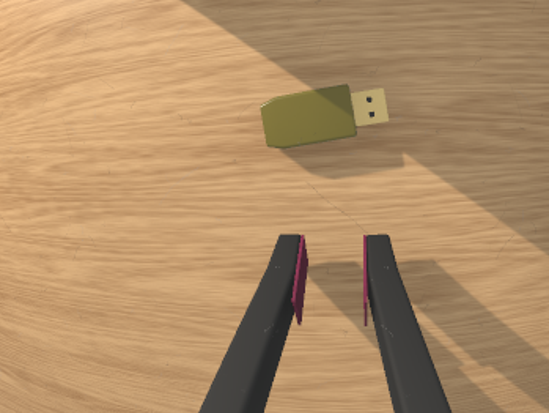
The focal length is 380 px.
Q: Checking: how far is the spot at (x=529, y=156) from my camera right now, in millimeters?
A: Approximately 123 millimeters.
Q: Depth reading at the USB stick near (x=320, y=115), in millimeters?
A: Approximately 128 millimeters.
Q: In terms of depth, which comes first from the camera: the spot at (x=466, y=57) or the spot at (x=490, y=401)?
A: The spot at (x=466, y=57).
